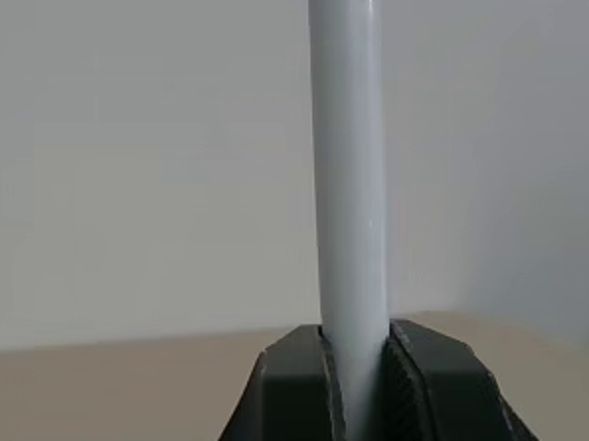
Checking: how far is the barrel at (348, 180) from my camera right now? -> 89 mm
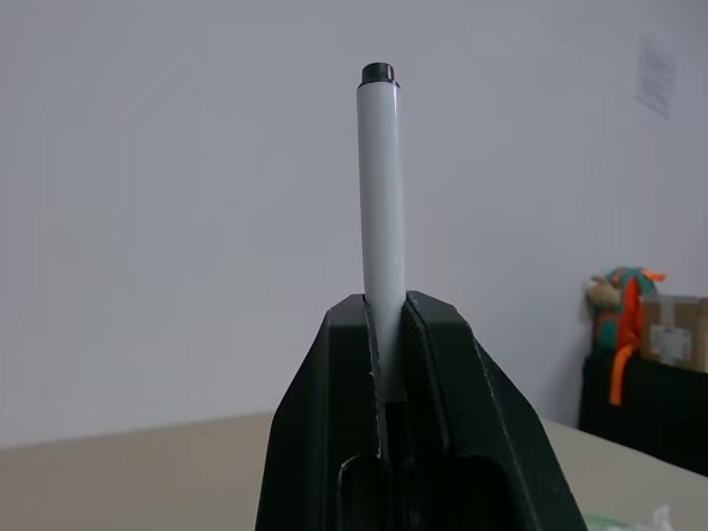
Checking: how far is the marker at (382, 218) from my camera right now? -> 89 mm
